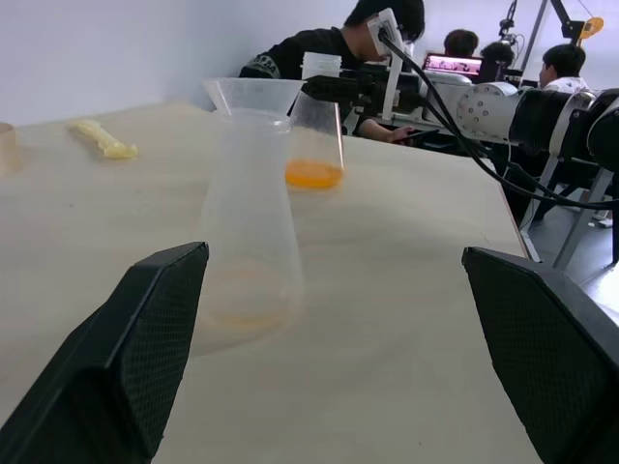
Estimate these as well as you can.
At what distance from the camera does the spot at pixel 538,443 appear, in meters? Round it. 0.07 m
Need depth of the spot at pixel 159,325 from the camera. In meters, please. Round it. 0.07 m
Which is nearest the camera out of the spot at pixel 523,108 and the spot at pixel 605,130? The spot at pixel 605,130
